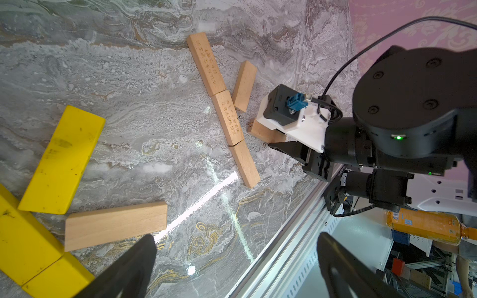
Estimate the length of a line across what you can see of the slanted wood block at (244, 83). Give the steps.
Actual size ~ 7.9 cm
Edge pixels: (237, 110), (250, 62)
Size in pixels = sqrt((250 - 237)**2 + (110 - 62)**2) = 50 px
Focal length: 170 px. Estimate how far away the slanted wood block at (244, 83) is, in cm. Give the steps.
Depth = focal length * actual size / size in pixels = 170 * 7.9 / 50 = 26.9 cm
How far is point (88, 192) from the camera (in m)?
0.17
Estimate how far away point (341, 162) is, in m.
0.21
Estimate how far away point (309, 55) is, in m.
0.38
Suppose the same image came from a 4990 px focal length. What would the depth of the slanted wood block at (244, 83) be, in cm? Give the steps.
Depth = focal length * actual size / size in pixels = 4990 * 7.9 / 50 = 788.4 cm
